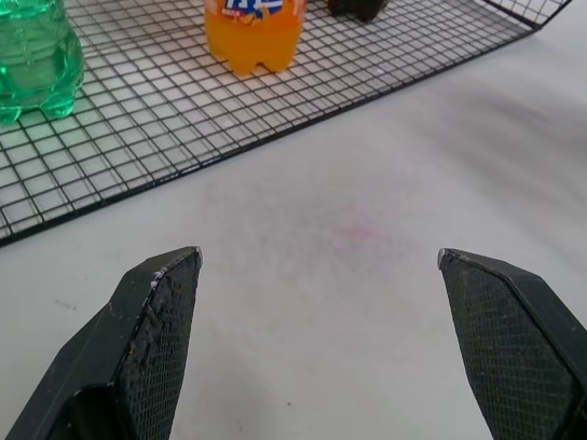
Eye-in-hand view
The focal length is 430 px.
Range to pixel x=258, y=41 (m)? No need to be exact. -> 0.26
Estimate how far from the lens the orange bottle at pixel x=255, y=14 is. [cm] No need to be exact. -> 25
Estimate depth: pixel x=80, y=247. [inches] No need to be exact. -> 7
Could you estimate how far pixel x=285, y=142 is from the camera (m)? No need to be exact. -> 0.24
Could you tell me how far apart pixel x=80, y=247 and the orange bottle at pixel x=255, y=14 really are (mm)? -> 164
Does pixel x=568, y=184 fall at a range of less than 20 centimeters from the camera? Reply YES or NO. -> NO
